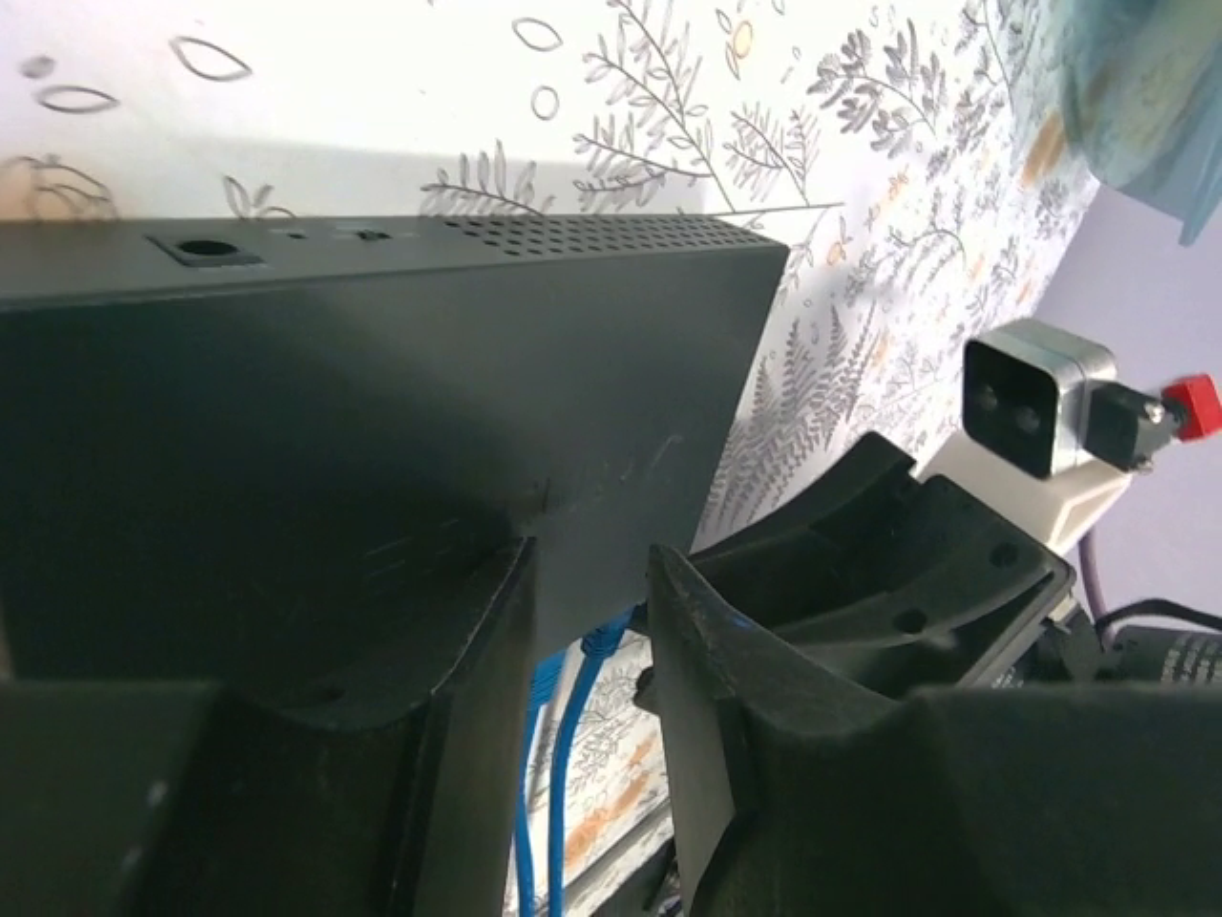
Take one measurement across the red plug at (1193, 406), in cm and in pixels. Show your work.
True size ≈ 1.8 cm
Edges: (1184, 379), (1205, 437)
Size in the image = √((1205 - 1184)² + (437 - 379)²) = 62 px
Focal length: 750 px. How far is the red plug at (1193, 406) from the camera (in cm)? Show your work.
Depth = focal length × true size / size in the image = 750 × 1.8 / 62 = 21.8 cm
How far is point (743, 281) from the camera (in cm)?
16.5
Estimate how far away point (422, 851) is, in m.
0.060
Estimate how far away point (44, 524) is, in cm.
7.8
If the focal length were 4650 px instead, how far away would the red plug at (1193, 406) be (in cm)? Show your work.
Depth = focal length × true size / size in the image = 4650 × 1.8 / 62 = 135.0 cm
